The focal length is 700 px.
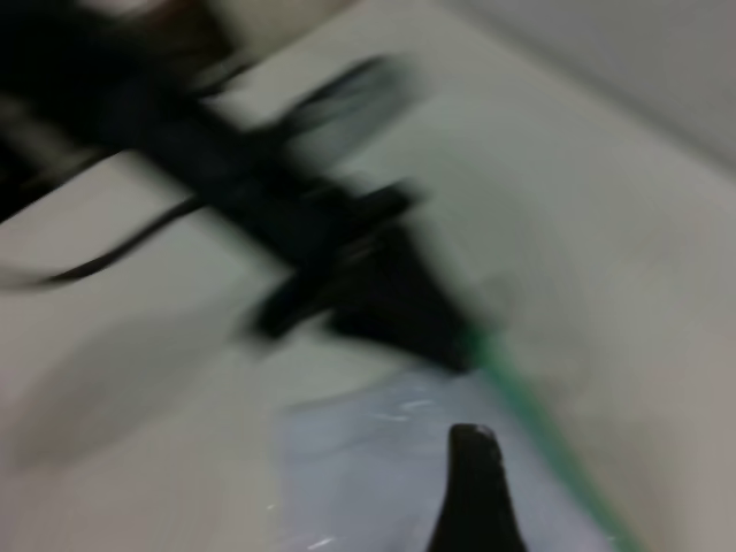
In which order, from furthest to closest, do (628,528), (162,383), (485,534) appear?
(162,383)
(628,528)
(485,534)

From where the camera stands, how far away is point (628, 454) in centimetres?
38.8

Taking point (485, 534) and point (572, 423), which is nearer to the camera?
point (485, 534)

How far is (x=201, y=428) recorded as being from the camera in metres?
0.467

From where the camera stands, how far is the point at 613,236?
0.468 meters

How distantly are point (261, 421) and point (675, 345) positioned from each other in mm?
258

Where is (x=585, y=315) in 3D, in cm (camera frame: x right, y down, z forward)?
(14.1, 2.1, 44.3)

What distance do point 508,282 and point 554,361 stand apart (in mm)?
67

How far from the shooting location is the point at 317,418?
0.446 meters

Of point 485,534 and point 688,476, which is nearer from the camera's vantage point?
point 485,534

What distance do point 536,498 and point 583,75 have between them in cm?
33.5

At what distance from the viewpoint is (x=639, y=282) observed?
443 mm

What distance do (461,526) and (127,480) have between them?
417 millimetres

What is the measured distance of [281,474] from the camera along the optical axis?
431 millimetres

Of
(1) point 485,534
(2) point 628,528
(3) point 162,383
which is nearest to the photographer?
(1) point 485,534

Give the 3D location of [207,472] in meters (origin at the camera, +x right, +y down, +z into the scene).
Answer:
(-0.098, 0.121, 0.447)

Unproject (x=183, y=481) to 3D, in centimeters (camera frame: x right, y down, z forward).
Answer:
(-11.3, 12.7, 44.8)

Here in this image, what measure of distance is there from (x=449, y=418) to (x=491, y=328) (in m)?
0.070

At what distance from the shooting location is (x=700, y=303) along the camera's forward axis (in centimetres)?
42.3

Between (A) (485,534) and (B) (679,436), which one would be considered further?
(B) (679,436)

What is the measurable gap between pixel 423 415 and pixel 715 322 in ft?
0.589

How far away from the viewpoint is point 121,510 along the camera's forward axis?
0.448m

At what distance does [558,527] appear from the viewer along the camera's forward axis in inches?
14.60
